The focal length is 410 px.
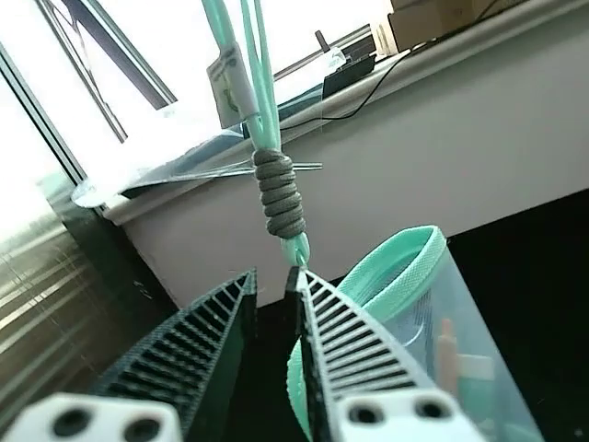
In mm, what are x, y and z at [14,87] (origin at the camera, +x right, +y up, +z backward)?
(-486, 230, -720)

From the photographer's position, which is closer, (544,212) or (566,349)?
(566,349)

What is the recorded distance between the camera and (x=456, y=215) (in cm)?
67.4

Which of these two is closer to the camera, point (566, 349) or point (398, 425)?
point (398, 425)

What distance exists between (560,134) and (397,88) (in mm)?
242

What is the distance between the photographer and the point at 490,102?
1.978ft

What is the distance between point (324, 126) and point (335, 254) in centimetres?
22.9

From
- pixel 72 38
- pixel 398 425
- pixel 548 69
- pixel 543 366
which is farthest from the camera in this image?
pixel 72 38

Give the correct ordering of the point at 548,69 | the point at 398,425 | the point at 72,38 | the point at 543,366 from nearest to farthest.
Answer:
the point at 398,425, the point at 543,366, the point at 548,69, the point at 72,38

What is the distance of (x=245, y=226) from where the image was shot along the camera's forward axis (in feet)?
2.474

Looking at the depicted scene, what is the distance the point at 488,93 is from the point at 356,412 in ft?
2.053

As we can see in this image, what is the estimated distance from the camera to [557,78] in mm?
570

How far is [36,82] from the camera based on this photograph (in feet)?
2.542

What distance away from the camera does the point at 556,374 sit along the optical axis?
1.256 ft

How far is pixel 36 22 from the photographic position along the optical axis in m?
0.829

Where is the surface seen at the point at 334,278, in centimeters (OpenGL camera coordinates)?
(7.4, -10.8, -77.2)

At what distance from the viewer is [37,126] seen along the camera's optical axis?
0.732 meters

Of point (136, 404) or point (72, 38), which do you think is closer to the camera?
point (136, 404)

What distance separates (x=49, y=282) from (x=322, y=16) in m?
0.891

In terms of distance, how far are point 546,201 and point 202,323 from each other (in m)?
0.673

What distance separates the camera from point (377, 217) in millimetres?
705

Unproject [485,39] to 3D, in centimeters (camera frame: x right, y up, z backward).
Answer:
(25.8, 24.6, -56.5)
